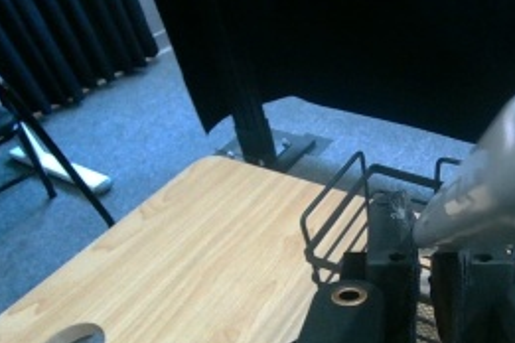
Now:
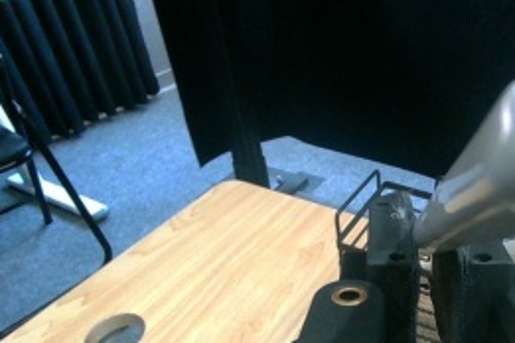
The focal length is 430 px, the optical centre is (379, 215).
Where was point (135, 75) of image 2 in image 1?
[131, 38]
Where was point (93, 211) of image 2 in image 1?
[94, 184]
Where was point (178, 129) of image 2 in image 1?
[179, 93]
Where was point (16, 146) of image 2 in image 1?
[1, 121]
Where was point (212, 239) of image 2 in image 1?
[186, 228]
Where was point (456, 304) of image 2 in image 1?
on the gripper
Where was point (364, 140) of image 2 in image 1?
[371, 98]
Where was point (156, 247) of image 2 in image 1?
[124, 240]
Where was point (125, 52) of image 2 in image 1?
[118, 12]
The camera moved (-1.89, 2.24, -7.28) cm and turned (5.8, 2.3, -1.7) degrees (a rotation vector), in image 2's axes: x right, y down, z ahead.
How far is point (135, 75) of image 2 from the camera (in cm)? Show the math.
Same point in image 1: (131, 38)
Lens distortion: small
Without the rotation = (131, 38) rotated by (-5.8, -2.3, 1.7) degrees = (122, 76)
Shift in x = 122 − 135 = -13 px
Pixels from centre = 122 − 379 = -257 px
Depth = (focal length × move right − pixels from centre × move ahead) ÷ shift = (430 × (-1.89) − (-257) × (-7.28)) ÷ (-13) = (-812.7 − 1870.96) ÷ (-13) = -2683.66 ÷ (-13) = 206.4 cm
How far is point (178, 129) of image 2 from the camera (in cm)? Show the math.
Same point in image 1: (179, 93)
Lens distortion: small
Without the rotation = (179, 93) rotated by (-5.8, -2.3, 1.7) degrees = (166, 131)
Shift in x = 166 − 178 = -12 px
Pixels from centre = 166 − 379 = -213 px
Depth = (focal length × move right − pixels from centre × move ahead) ÷ shift = (430 × (-1.89) − (-213) × (-7.28)) ÷ (-12) = (-812.7 − 1550.64) ÷ (-12) = -2363.34 ÷ (-12) = 196.9 cm
